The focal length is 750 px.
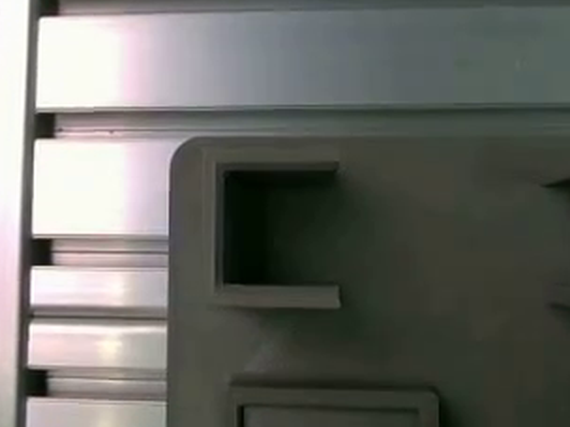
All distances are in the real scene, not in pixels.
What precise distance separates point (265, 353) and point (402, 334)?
1.58 inches

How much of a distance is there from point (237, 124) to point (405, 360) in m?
0.085

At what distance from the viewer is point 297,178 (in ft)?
0.700

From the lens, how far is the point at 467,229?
223 mm

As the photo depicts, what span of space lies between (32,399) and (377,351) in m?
0.102

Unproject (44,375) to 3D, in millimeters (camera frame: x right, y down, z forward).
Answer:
(-72, 48, 218)

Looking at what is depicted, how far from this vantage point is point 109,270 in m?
0.220

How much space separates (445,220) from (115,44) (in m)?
0.111

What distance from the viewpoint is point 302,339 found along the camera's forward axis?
0.718ft

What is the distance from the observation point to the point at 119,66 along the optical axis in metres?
0.220

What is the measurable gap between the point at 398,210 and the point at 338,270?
2.5cm

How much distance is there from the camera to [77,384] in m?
0.218

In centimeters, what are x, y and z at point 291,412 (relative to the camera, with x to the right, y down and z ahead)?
(0.1, 5.7, 21.6)

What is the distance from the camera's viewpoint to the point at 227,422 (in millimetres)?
215

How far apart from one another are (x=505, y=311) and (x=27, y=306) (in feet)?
0.462

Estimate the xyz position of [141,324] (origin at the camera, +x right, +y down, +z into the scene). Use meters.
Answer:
(-0.043, 0.033, 0.221)

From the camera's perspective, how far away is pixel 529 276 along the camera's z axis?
0.739 ft

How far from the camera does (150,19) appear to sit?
221 mm
